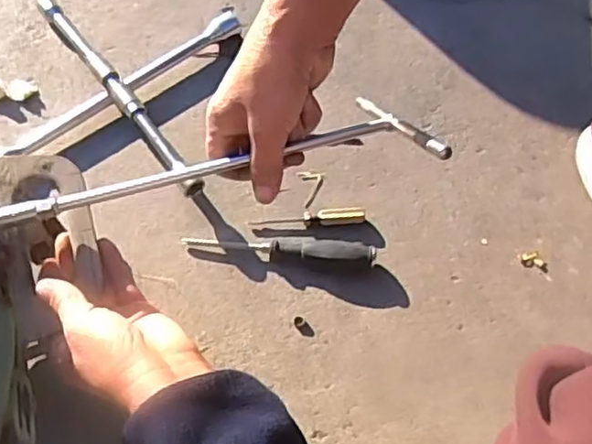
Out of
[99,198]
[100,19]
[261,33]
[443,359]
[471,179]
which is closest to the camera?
[261,33]

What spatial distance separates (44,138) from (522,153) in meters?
0.512

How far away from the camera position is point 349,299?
2.061 ft

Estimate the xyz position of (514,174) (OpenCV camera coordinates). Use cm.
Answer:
(23.0, -5.0, 67.1)

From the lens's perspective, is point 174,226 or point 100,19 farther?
point 100,19

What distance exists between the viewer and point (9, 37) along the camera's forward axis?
0.738m

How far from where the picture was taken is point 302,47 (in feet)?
1.218

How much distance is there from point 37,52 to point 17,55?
22 mm

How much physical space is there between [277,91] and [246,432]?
0.639ft

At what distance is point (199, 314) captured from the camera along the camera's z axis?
24.48 inches

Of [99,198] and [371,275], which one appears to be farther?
[371,275]

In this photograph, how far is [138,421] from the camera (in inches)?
13.34

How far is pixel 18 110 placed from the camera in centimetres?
70.2

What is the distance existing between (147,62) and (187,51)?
0.149 ft

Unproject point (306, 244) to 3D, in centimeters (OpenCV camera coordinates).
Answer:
(1.1, 2.3, 62.9)

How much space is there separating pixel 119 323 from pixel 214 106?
14.6cm

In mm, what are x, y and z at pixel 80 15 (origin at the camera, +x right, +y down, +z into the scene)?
(-255, -243, 750)

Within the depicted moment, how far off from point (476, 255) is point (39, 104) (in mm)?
501

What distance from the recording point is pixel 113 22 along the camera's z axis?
2.445 feet

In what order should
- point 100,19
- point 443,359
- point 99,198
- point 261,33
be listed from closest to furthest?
1. point 261,33
2. point 99,198
3. point 443,359
4. point 100,19

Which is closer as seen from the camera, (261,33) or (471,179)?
(261,33)

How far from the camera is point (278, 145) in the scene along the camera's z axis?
0.398m

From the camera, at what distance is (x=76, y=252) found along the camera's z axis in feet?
1.365
